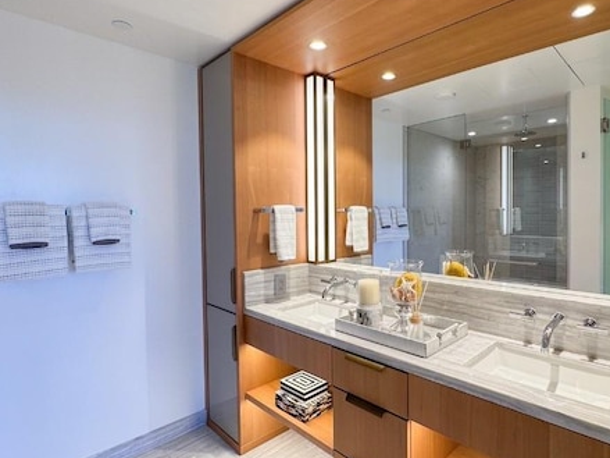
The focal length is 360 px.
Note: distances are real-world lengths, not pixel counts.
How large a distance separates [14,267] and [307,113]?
1.75 meters

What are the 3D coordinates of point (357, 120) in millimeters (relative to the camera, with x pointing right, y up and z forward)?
(369, 724, 2328)

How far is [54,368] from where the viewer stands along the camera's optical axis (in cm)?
207

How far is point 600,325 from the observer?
3.85ft

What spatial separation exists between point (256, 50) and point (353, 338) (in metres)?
1.65

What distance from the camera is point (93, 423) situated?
2.19m

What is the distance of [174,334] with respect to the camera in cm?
243

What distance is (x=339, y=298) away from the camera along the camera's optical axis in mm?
2252

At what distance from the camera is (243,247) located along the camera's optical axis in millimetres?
2211

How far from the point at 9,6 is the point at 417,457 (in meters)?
2.68

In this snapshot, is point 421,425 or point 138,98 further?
point 138,98

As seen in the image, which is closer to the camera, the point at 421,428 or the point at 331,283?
the point at 421,428

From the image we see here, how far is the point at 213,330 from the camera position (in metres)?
2.46

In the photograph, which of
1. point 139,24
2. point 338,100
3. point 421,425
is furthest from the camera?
point 338,100

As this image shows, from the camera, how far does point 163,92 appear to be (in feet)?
7.72

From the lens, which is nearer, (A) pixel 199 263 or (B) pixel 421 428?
(B) pixel 421 428

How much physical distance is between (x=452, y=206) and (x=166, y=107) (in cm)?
185

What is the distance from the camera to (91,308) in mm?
2155

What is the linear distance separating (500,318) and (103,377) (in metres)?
2.16

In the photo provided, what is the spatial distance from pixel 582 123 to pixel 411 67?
3.05 feet

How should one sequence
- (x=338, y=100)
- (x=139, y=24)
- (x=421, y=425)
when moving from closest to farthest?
(x=421, y=425)
(x=139, y=24)
(x=338, y=100)

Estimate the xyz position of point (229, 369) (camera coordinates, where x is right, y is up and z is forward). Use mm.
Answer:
(-441, -873, 2321)

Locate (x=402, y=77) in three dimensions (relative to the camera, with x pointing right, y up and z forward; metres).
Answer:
(0.59, 0.90, 2.03)
